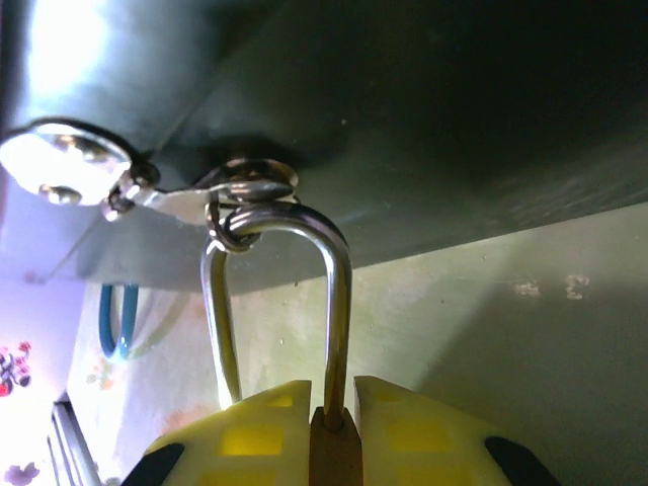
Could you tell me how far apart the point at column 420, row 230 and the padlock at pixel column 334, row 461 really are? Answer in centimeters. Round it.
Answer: 5
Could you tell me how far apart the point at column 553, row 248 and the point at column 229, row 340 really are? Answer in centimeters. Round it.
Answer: 7
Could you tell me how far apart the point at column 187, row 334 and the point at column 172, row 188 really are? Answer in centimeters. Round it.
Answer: 16
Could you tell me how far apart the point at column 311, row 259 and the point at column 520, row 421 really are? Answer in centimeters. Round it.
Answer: 6
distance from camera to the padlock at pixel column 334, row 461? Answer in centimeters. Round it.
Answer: 8
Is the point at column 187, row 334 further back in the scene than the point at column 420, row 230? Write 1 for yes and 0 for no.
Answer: 1
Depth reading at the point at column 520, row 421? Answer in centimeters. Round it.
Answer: 8
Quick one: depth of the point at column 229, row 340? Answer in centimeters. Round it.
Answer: 8
